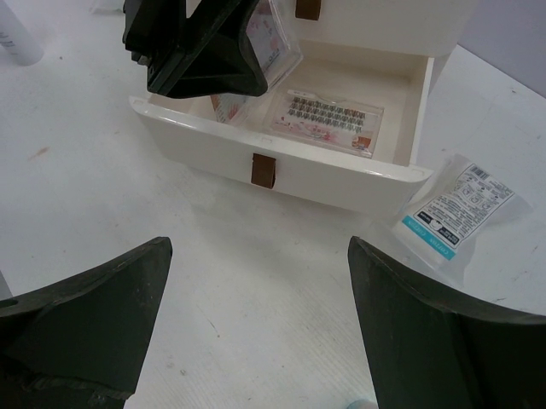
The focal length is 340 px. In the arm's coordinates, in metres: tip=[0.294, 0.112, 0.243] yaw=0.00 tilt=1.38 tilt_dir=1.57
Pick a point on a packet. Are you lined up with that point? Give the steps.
Packet: pixel (456, 213)
Where the gripper would land, going straight down: (271, 326)
Offset right in the image: about 0.193 m
Offset up in the image: about 0.104 m
Image right, in the arm's axes = (cos(yaw), sin(yaw)) = (cos(0.00), sin(0.00)) = (1.000, 0.000)
Image up, in the arm's axes = (-sin(yaw), cos(yaw)) = (0.000, 1.000)
Move = offset right * image right + offset up * image up = 0.193 * (1.000, 0.000) + 0.104 * (0.000, 1.000) = (0.193, 0.104) m
Goal = tip + move = (0.294, 0.112) + (0.193, 0.104) = (0.487, 0.216) m
Length of the move = sqrt(0.193^2 + 0.104^2) = 0.219 m
Lined up (within 0.02 m)? 0.219 >= 0.02, so no
